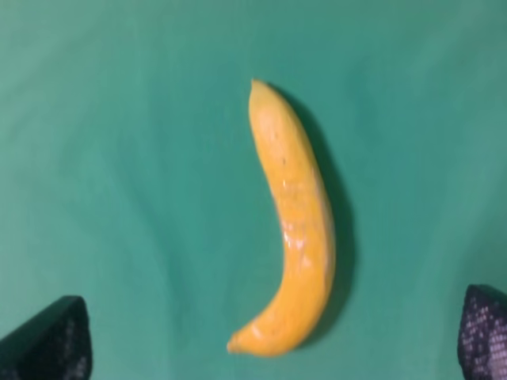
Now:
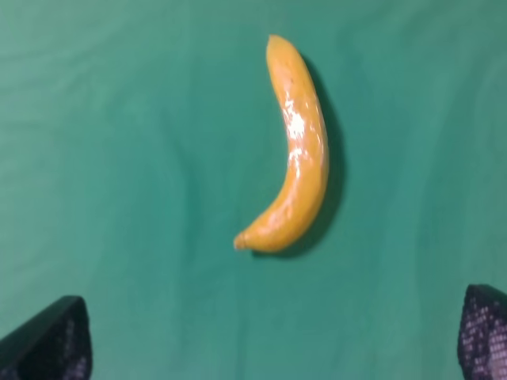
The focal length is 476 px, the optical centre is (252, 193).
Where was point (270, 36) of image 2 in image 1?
[253, 83]
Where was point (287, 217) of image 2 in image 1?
[286, 329]
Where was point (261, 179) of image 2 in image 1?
[255, 262]
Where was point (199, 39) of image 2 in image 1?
[159, 72]
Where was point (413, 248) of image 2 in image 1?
[437, 352]
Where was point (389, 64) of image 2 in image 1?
[417, 115]
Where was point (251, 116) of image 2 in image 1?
[236, 183]
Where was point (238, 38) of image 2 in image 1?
[211, 72]
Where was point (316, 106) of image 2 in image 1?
[316, 195]
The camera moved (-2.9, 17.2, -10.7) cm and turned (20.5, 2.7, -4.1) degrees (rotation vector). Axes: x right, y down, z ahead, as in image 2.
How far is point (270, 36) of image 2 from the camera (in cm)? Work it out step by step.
Match in image 1: (253, 83)
Lens distortion: small
With the camera's turn undone = (253, 83) rotated by (-20.5, -2.7, 4.1) degrees = (232, 255)
Shift in y = 255 - 36 = 219 px
Pixels from centre = 255 - 193 = 62 px
Depth = (focal length * move down - pixels from centre * move ahead) / shift = (476 * 17.2 - 62 * (-10.7)) / 219 = (8187.2 - (-663.4)) / 219 = 8850.6 / 219 = 40.4 cm
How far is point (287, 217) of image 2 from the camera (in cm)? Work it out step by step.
Match in image 1: (286, 329)
Lens distortion: small
With the camera's turn undone = (286, 329) rotated by (-20.5, -2.7, 4.1) degrees = (249, 546)
Shift in y = 546 - 217 = 329 px
Pixels from centre = 546 - 193 = 353 px
Depth = (focal length * move down - pixels from centre * move ahead) / shift = (476 * 17.2 - 353 * (-10.7)) / 329 = (8187.2 - (-3777.1)) / 329 = 11964.3 / 329 = 36.4 cm
